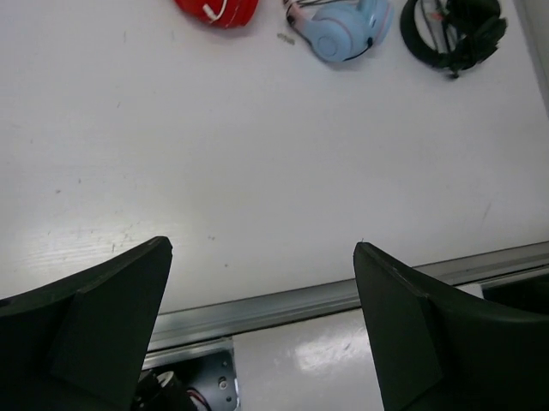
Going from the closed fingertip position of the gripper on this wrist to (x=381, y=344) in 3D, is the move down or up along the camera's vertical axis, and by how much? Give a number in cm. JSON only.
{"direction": "down", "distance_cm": 2.9}

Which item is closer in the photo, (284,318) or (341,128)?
(284,318)

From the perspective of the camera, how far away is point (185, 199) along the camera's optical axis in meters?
0.440

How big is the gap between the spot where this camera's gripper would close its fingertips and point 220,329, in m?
0.310

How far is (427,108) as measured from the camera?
1.935 ft

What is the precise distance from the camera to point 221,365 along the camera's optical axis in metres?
0.407

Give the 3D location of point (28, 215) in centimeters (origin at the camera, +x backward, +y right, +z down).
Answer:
(-38.5, -28.4, 0.8)

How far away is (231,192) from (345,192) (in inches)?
6.81

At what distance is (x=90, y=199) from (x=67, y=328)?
1.228ft

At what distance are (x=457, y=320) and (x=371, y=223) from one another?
1.510ft

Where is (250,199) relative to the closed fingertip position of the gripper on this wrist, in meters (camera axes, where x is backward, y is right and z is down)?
(-0.315, -0.028, -0.030)

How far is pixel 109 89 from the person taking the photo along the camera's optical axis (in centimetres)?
43.9

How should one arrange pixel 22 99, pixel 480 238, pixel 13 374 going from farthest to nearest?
pixel 480 238, pixel 22 99, pixel 13 374

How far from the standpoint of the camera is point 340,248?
0.489m

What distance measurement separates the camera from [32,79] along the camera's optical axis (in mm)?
414

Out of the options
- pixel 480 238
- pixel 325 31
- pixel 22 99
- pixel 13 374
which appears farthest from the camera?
pixel 480 238

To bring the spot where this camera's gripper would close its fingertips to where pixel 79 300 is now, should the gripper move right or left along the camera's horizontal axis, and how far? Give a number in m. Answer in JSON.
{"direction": "left", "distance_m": 0.042}

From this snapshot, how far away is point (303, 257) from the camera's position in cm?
47.0

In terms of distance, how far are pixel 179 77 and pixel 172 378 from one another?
38.0 cm

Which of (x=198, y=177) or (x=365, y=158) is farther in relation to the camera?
(x=365, y=158)

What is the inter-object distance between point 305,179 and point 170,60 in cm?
25.5

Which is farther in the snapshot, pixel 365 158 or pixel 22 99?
pixel 365 158

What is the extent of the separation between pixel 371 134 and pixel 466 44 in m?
0.258

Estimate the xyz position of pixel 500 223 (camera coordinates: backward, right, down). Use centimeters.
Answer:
(-58.7, 39.7, 2.6)

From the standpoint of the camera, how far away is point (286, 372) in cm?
43.1

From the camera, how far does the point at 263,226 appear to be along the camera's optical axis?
463 mm

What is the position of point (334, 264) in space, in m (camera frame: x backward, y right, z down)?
(-0.482, 0.085, 0.079)
